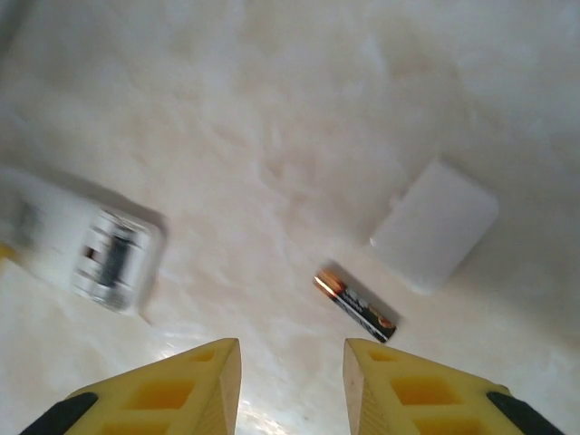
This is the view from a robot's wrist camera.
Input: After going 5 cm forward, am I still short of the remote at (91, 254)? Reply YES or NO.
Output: YES
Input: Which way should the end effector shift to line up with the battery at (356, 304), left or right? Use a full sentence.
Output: In this image, the battery at (356, 304) sits on the gripper's right.
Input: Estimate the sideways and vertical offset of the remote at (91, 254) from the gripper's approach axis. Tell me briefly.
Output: Shift 11.2 cm to the left and 3.1 cm down.
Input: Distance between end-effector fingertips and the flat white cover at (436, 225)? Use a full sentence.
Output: From the end effector fingertips to the flat white cover at (436, 225) it is 10.2 cm.
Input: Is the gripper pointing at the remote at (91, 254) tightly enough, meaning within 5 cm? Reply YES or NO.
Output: NO
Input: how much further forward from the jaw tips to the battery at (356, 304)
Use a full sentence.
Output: Along the gripper's pointing direction, the battery at (356, 304) lies ahead of the fingertips by 6.2 cm.
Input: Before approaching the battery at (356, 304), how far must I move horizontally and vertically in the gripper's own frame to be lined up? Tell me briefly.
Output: It's 3.0 cm to the right and 3.3 cm down.
